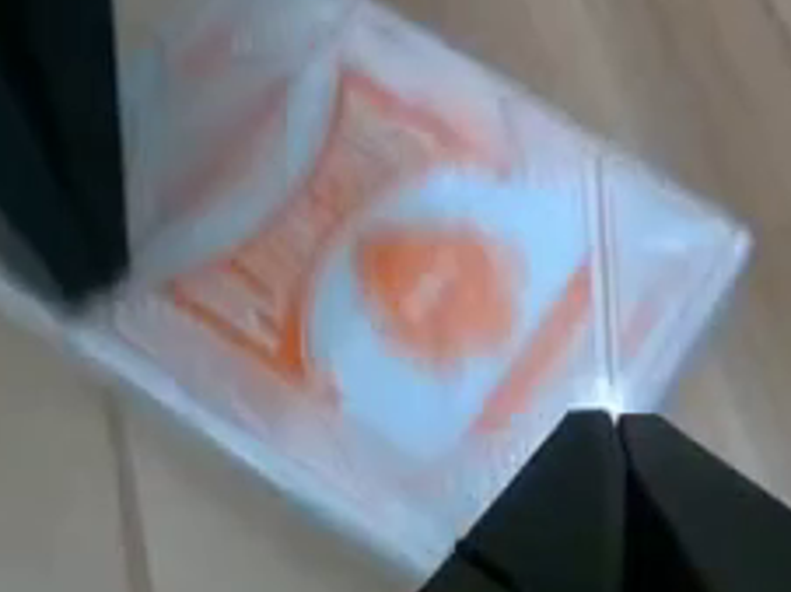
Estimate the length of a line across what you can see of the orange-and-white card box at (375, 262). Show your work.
Physical size ≈ 7.2 cm
Edge pixels: (249, 468), (491, 74)
Size in pixels = √((491 - 249)² + (468 - 74)²) = 462 px
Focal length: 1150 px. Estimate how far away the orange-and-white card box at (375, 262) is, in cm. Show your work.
Depth = focal length · physical size / size in pixels = 1150 · 7.2 / 462 = 17.9 cm
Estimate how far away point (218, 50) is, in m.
0.184
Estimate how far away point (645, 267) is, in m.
0.173
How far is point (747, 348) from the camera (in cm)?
17.6
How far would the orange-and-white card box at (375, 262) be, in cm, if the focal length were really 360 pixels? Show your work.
Depth = focal length · physical size / size in pixels = 360 · 7.2 / 462 = 5.6 cm
